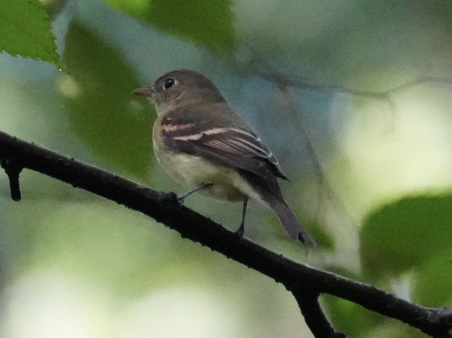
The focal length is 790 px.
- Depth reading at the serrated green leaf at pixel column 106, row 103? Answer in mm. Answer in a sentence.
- In camera coordinates, the serrated green leaf at pixel column 106, row 103 has a depth of 428 mm.
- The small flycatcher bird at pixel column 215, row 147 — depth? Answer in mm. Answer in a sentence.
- The small flycatcher bird at pixel column 215, row 147 lies at roughly 424 mm from the camera.
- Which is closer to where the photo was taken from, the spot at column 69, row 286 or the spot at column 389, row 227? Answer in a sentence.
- Of the spot at column 69, row 286 and the spot at column 389, row 227, the one in front from the camera's view is the spot at column 389, row 227.
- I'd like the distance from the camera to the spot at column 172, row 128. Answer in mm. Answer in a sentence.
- In camera coordinates, the spot at column 172, row 128 has a depth of 454 mm.
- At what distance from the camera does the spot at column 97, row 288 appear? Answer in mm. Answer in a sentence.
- The spot at column 97, row 288 has a depth from the camera of 488 mm.
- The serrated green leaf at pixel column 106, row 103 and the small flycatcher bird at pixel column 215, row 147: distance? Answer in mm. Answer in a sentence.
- A string stretched from the serrated green leaf at pixel column 106, row 103 to the small flycatcher bird at pixel column 215, row 147 would measure 64 mm.
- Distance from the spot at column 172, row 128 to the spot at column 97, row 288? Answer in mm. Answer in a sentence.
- Measured point to point, the spot at column 97, row 288 and the spot at column 172, row 128 are 114 mm apart.
